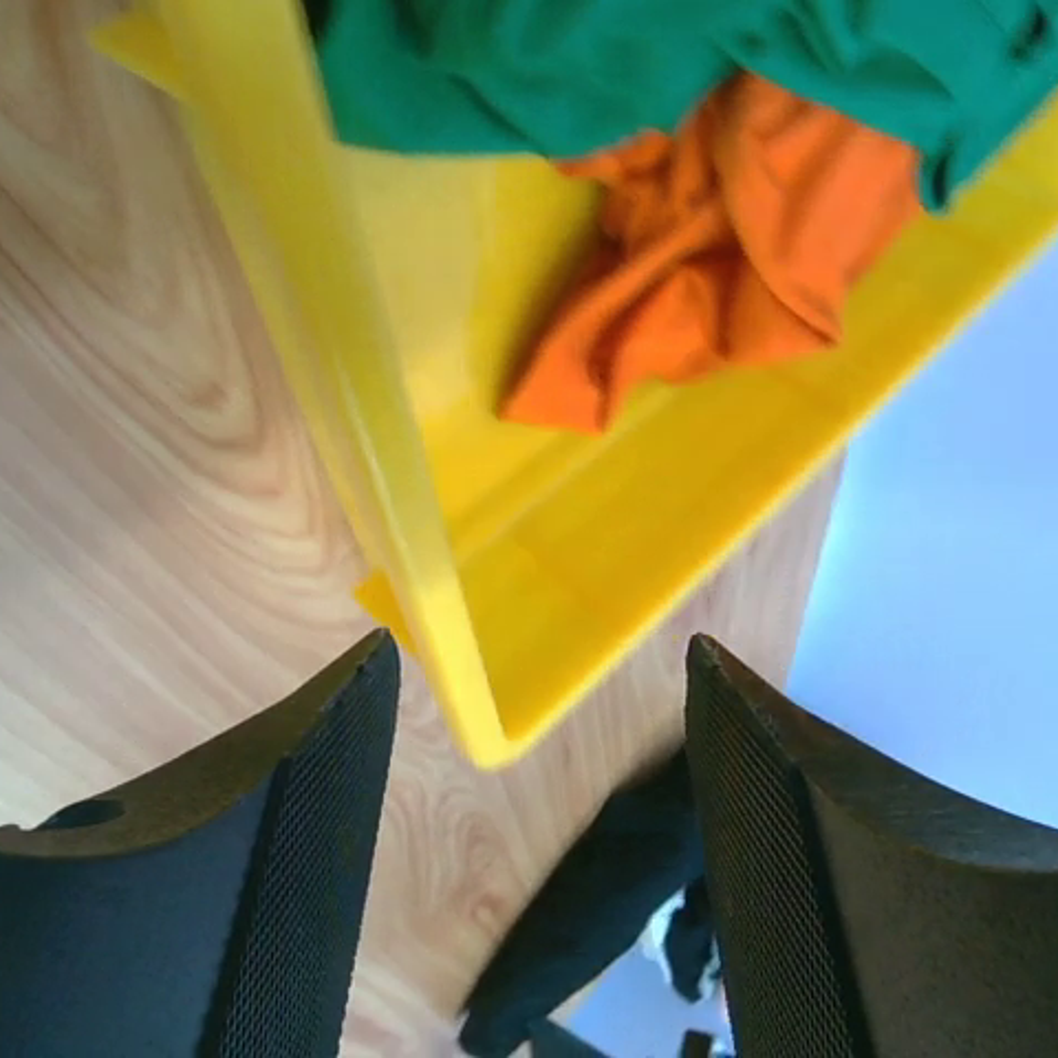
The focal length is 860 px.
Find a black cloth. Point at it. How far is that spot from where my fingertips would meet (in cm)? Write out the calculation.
Where the fingertips would meet: pixel (539, 653), depth ≈ 14.9 cm
Black cloth: pixel (642, 849), depth ≈ 57.1 cm
Forward = object depth - fingertip depth = 57.1 - 14.9 = 42.2 cm
Right of the fingertips ≈ 6.5 cm
Down from the fingertips ≈ 18.9 cm
Total distance = √(forward² + right² + down²) = √(42.2² + 6.5² + 18.9²) = 46.7 cm
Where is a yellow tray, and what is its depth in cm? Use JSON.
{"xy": [527, 549], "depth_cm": 28.6}
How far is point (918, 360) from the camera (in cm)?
33.1
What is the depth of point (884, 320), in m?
0.34
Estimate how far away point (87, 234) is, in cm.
15.0
